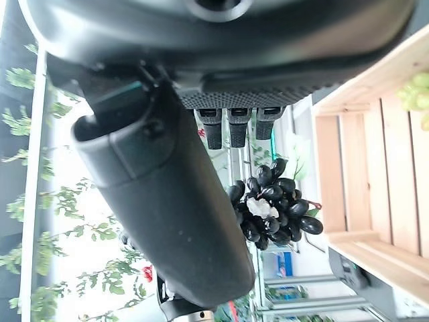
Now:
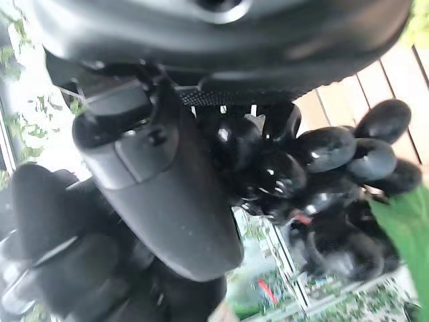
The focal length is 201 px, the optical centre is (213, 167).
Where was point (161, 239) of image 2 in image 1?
moved
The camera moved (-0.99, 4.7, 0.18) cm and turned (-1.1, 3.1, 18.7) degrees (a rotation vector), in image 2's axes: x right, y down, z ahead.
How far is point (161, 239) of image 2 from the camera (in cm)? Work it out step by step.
Same point in image 1: it moved, so can't triangulate
Depth by eye ≈ 6.8 cm
